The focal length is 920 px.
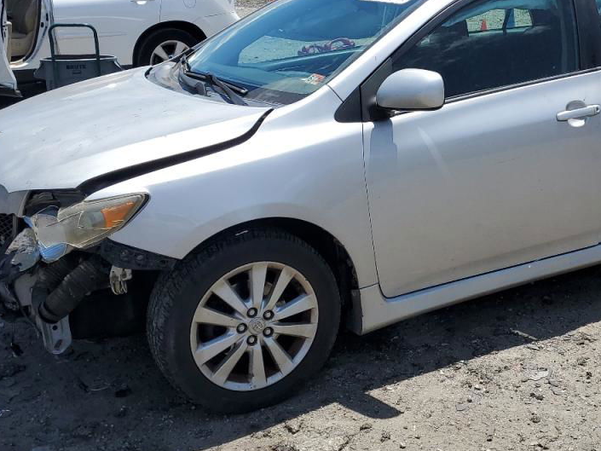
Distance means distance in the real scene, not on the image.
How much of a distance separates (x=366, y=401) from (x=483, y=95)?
4.58 feet

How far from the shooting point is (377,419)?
12.0 feet

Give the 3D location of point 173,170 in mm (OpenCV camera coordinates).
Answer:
(-464, -205, 3449)

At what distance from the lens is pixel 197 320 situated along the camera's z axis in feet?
11.5

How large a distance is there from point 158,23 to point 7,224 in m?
6.22

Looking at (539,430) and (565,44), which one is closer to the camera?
(539,430)

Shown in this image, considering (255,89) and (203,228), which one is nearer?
(203,228)

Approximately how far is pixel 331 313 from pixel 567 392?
103 cm

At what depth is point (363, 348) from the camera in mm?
4238

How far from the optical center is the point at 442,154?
12.5 feet

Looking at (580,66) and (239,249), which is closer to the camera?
(239,249)

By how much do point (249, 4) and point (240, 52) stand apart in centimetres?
1877

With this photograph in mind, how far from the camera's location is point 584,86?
4.18m

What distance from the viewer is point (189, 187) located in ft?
11.2

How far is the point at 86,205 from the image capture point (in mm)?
3385

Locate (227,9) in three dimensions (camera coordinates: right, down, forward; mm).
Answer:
(-792, -2344, 10058)

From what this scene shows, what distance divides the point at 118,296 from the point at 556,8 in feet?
7.83

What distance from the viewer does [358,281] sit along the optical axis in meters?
3.79

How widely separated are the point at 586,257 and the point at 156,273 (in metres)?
2.04

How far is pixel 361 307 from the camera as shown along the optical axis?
151 inches

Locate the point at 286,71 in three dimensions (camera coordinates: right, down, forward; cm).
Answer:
(-6, -69, 410)
